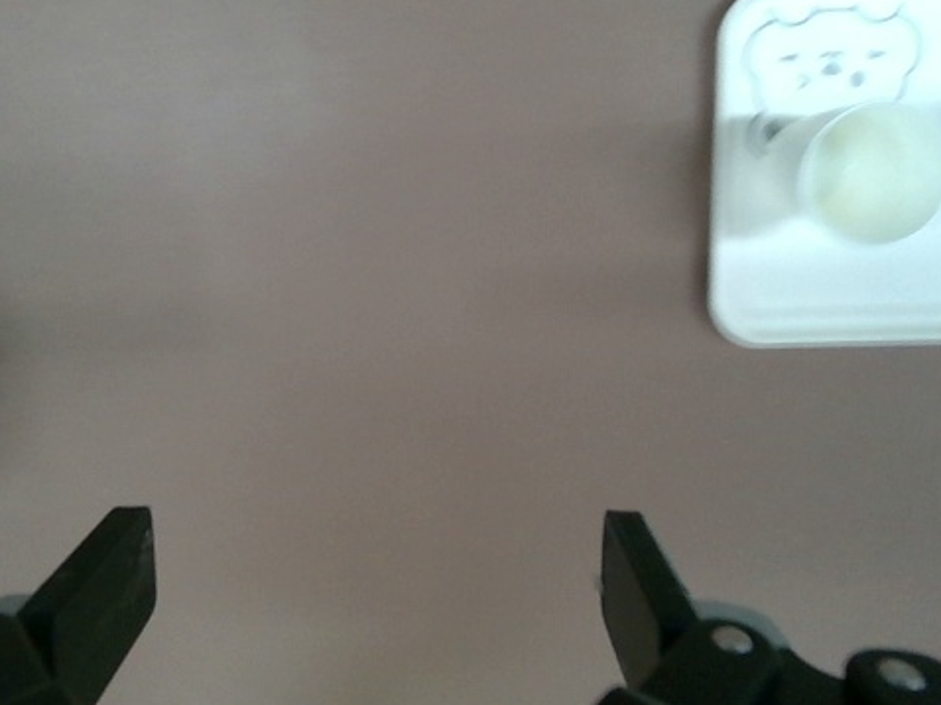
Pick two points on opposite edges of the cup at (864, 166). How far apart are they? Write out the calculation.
Real size: about 8.3 cm
Edges: (850, 106), (883, 242)
Size in pixels = sqrt((883 - 850)^2 + (242 - 106)^2) = 140 px
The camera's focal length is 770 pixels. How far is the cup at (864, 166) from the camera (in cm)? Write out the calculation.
Depth = focal length * real size / size in pixels = 770 * 8.3 / 140 = 45.7 cm
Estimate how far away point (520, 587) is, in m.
0.547
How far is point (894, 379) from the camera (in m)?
0.500
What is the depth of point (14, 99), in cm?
49.6
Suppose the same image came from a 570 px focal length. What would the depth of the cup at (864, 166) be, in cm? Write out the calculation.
Depth = focal length * real size / size in pixels = 570 * 8.3 / 140 = 33.8 cm
